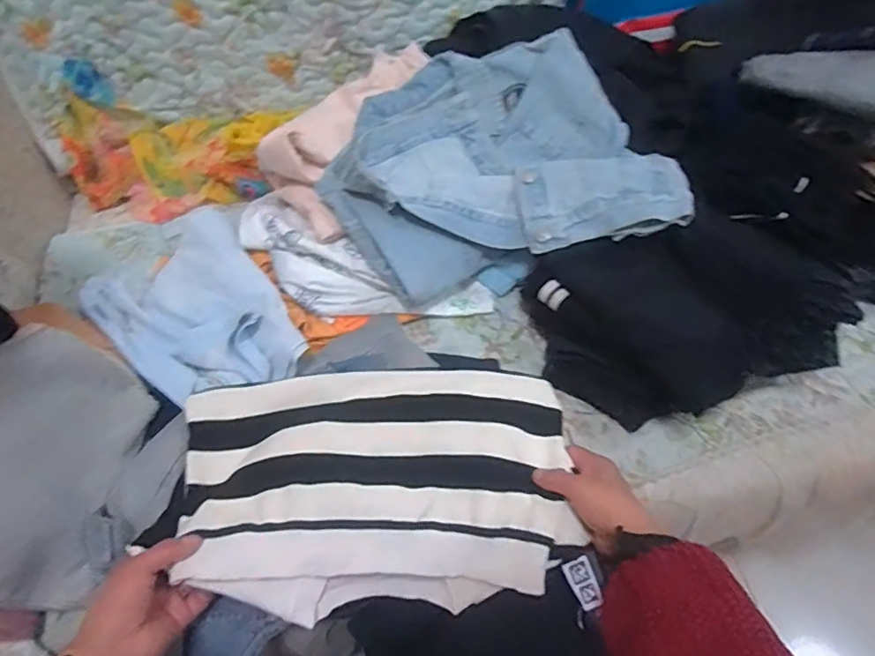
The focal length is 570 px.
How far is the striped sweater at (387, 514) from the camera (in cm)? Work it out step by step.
Endpoints: (129, 551), (569, 508)
Physical size ~ 42.7 cm
Size in the image = sqrt((569 - 129)**2 + (551 - 508)**2) = 442 px
Distance from the camera = focal length * physical size / size in the image = 570 * 42.7 / 442 = 55.1 cm
